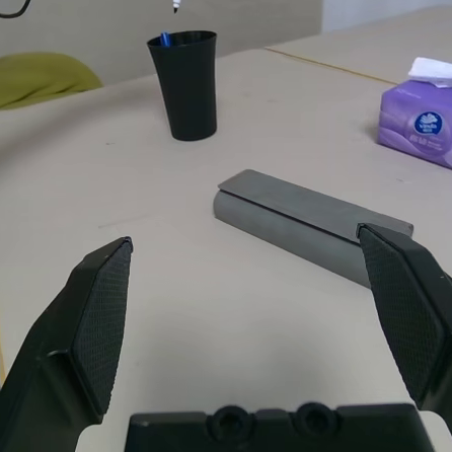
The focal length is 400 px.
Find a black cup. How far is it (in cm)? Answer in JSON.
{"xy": [184, 63], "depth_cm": 45.0}
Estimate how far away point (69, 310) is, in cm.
9.0
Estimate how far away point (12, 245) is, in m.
0.363
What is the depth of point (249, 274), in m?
0.306
